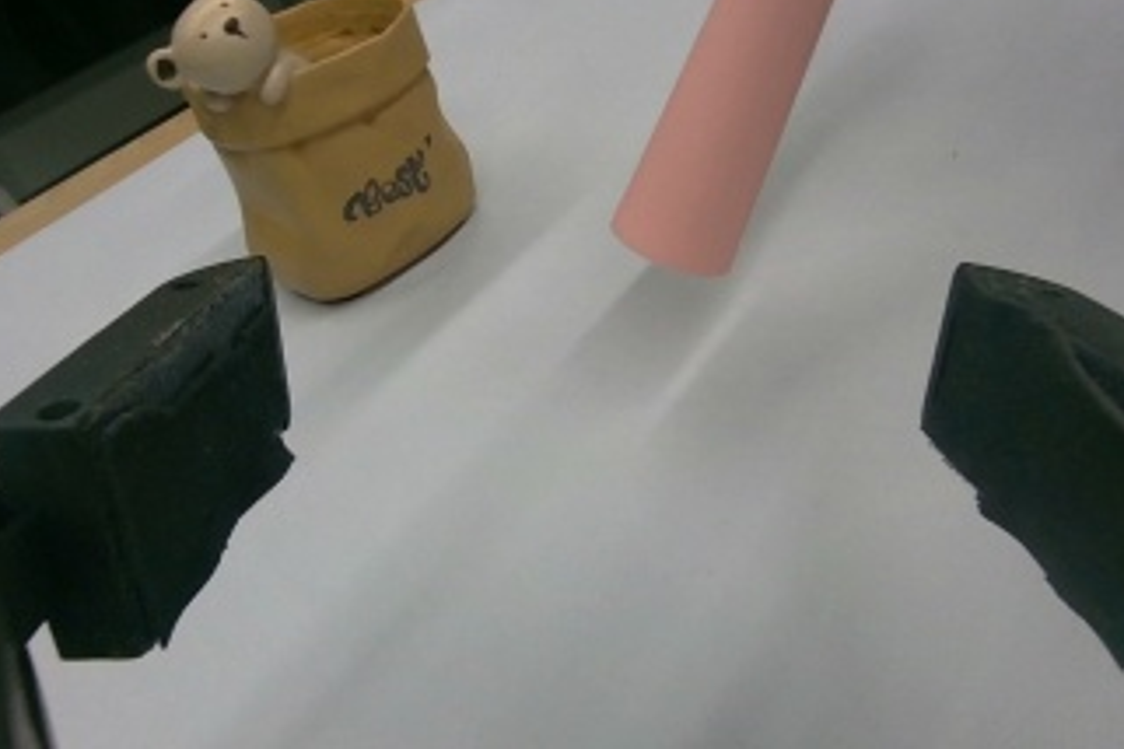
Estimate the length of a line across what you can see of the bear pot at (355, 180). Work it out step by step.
Physical size ≈ 9.3 cm
Opposite edges: (258, 2), (410, 265)
Size in pixels = sqrt((410 - 258)^2 + (265 - 2)^2) = 304 px
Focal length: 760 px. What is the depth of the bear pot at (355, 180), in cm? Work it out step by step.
Depth = focal length * physical size / size in pixels = 760 * 9.3 / 304 = 23.3 cm
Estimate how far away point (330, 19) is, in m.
0.270
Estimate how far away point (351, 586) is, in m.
0.181
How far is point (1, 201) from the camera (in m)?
1.396
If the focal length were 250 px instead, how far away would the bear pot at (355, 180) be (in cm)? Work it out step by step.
Depth = focal length * physical size / size in pixels = 250 * 9.3 / 304 = 7.6 cm
